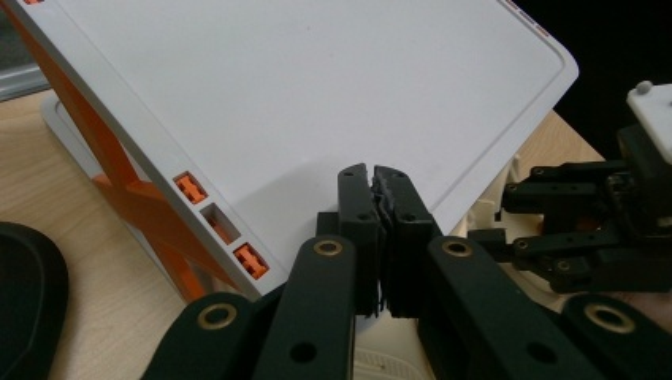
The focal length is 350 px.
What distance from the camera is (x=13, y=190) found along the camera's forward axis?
9.15 inches

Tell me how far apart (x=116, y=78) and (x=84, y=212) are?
183mm

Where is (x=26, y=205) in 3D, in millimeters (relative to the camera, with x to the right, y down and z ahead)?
(-210, 10, 231)

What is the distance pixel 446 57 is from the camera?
0.173 m

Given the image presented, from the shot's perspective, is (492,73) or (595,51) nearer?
(492,73)

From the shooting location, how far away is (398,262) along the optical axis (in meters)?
0.079

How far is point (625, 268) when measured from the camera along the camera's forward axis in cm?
16.5

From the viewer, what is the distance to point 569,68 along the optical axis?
0.207 metres

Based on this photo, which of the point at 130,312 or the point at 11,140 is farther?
the point at 11,140

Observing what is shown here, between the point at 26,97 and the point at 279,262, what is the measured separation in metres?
0.296

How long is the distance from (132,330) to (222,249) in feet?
0.576

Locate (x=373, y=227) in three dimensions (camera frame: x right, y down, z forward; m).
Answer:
(0.008, 0.008, 0.077)

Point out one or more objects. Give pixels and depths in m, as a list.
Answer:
- lid (317, 95): 0.132 m

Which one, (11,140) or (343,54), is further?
(11,140)

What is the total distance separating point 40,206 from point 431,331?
0.901 ft

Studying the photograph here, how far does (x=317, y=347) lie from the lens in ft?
0.159

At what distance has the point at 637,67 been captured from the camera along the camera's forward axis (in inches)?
19.71

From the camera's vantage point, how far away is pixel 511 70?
0.616 feet
